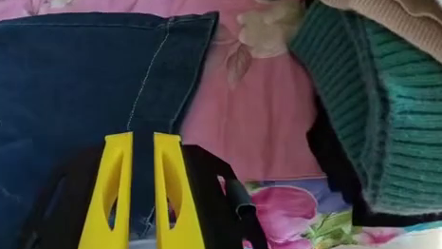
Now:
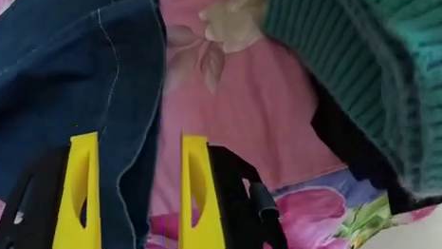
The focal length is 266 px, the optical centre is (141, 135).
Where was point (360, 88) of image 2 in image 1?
[352, 117]
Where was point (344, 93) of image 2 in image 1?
[338, 117]
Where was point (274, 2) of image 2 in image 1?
[304, 28]
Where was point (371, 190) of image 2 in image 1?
[340, 202]
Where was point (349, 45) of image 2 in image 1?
[352, 81]
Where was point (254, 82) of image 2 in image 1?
[269, 87]
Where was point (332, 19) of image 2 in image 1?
[346, 57]
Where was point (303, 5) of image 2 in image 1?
[326, 38]
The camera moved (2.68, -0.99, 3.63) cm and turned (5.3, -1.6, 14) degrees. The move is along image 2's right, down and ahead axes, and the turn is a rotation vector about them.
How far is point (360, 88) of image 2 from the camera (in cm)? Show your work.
Match in image 1: (352, 117)
Lens distortion: too large to triangulate
Estimated depth: about 13.4 cm
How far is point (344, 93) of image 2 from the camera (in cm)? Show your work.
Match in image 1: (338, 117)
Lens distortion: too large to triangulate
Estimated depth: about 14.6 cm
